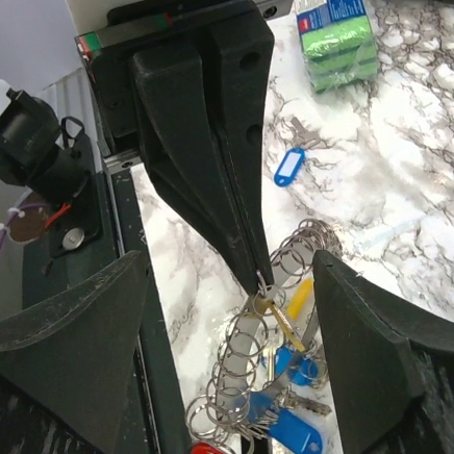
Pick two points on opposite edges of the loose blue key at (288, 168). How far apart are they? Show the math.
Real span ≈ 4.8 cm
Edges: (280, 186), (299, 147)
Apparent span = √((299 − 280)² + (186 − 147)²) = 43 px
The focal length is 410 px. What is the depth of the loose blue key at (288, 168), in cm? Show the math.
Distance = focal length × real span ÷ apparent span = 410 × 4.8 ÷ 43 = 45.8 cm
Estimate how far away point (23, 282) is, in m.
0.483
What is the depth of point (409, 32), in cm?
48.2
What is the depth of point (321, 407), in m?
0.303
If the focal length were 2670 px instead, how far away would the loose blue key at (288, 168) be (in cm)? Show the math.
Distance = focal length × real span ÷ apparent span = 2670 × 4.8 ÷ 43 = 298.0 cm
